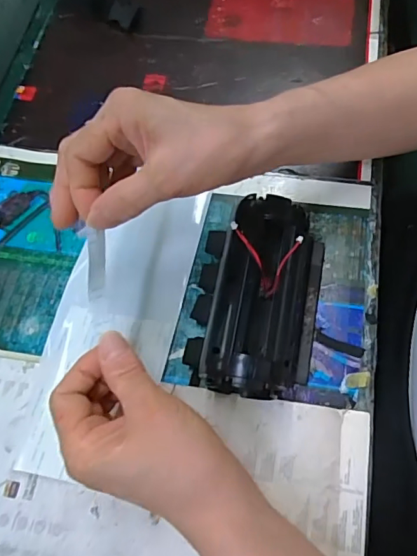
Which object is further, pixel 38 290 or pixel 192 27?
pixel 192 27

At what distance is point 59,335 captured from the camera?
1.370 feet

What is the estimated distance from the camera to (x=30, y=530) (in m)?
0.385

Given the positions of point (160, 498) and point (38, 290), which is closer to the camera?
point (160, 498)

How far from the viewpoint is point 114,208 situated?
0.285 meters

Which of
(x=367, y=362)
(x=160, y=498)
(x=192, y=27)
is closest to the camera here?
(x=160, y=498)

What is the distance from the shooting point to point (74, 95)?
494mm

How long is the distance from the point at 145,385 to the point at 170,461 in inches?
1.80

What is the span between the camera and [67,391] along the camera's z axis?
12.71 inches

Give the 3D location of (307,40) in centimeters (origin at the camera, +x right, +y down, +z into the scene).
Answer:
(10.4, -25.0, 45.0)

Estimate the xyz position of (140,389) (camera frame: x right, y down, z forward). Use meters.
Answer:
(-0.038, 0.064, 0.299)

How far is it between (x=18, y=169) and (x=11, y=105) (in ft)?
0.256

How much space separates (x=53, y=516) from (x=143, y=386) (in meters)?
0.149

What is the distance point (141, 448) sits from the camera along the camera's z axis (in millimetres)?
281

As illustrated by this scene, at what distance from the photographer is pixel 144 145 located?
0.272 m

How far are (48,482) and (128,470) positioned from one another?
13.5 cm

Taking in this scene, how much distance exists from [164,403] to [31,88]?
1.248 feet

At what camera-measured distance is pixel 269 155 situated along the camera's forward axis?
0.936 feet

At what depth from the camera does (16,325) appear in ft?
1.413

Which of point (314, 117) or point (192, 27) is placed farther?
point (192, 27)

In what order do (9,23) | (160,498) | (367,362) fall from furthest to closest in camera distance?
(9,23) > (367,362) > (160,498)

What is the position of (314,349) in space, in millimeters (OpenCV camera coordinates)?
(86, 55, 376)

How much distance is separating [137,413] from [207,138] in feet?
0.531
